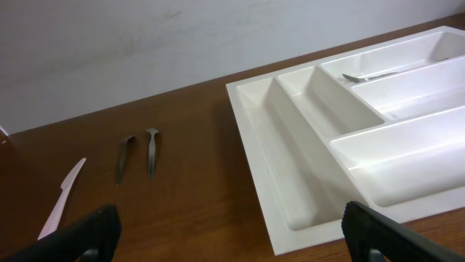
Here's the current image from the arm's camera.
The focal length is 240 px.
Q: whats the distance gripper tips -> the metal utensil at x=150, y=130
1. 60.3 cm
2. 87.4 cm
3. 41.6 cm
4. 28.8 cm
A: 3
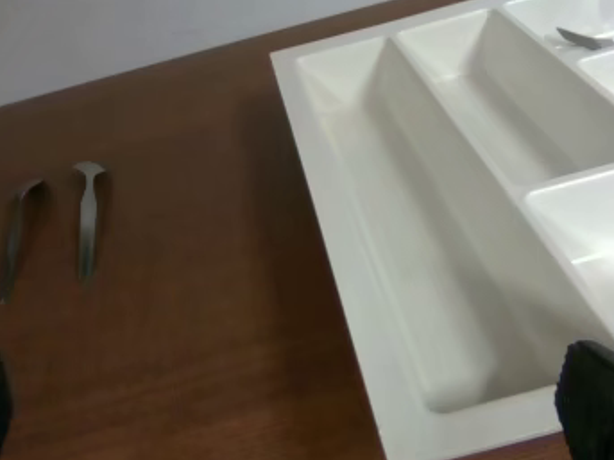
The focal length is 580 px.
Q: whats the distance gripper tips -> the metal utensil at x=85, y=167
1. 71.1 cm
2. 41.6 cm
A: 2
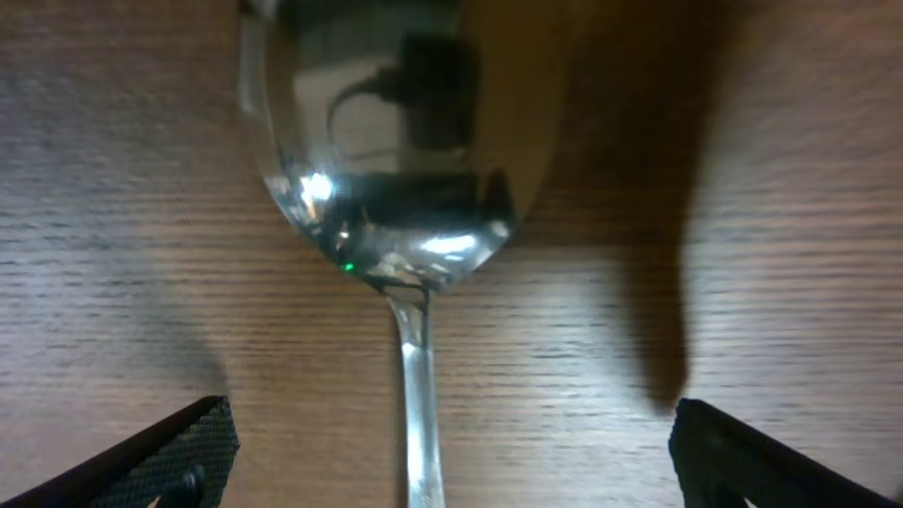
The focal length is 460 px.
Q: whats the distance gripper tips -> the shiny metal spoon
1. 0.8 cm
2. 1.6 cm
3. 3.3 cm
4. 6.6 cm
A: 4
